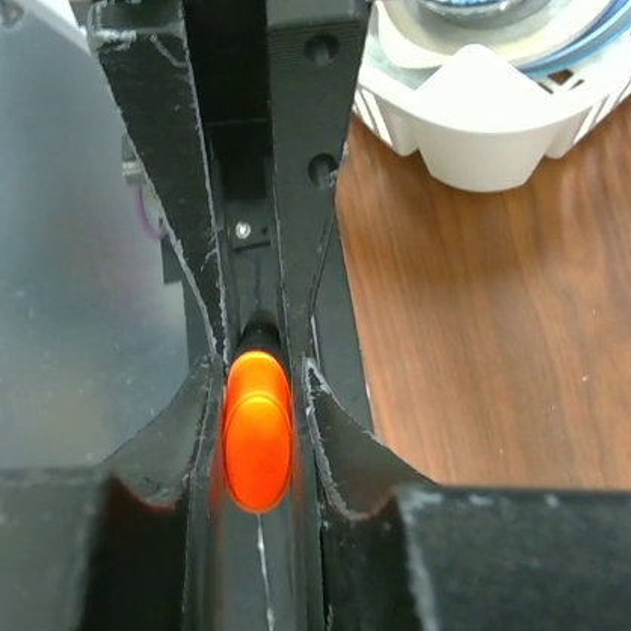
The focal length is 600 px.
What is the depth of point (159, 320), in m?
0.533
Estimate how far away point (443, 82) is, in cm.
40.2
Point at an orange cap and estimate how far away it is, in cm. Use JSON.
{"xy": [258, 429], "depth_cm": 12.1}
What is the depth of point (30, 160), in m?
0.629
